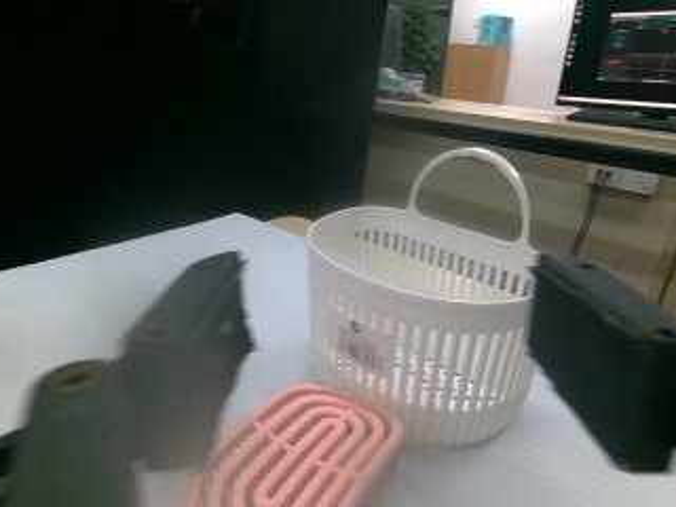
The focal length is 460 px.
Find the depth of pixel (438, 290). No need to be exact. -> About 342 mm
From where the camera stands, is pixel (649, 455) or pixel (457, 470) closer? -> Pixel (649, 455)
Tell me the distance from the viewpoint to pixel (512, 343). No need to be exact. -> About 237 mm
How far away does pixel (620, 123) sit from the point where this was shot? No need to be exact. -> About 1382 mm
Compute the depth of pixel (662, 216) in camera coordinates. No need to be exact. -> About 1215 mm
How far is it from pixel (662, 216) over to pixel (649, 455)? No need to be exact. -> About 1420 mm
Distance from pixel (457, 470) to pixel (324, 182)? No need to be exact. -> About 1238 mm
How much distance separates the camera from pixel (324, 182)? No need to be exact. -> About 1437 mm
